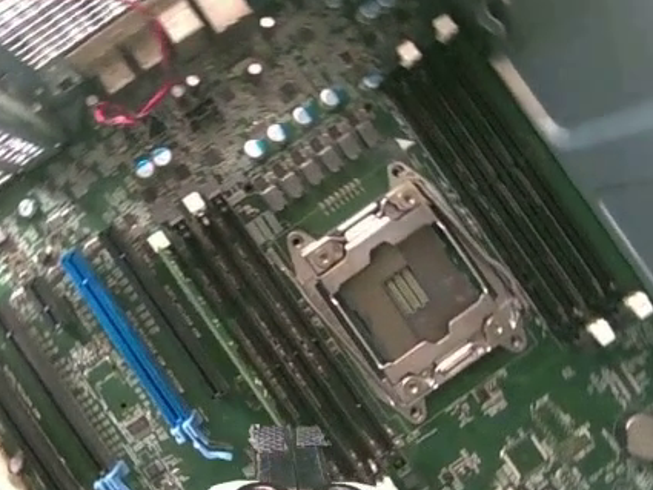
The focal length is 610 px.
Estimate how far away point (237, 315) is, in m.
0.275
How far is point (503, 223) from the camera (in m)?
0.279
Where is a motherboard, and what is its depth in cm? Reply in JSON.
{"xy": [337, 246], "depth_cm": 27.6}
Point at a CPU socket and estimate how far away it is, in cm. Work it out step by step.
Pixel: (415, 298)
Edge pixels: (357, 214), (466, 367)
Size in the image = √((466 − 357)² + (367 − 214)²) = 188 px
Actual size ≈ 8.5 cm
Distance = focal length × actual size ÷ size in the image = 610 × 8.5 ÷ 188 = 27.6 cm
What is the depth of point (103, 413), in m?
0.278
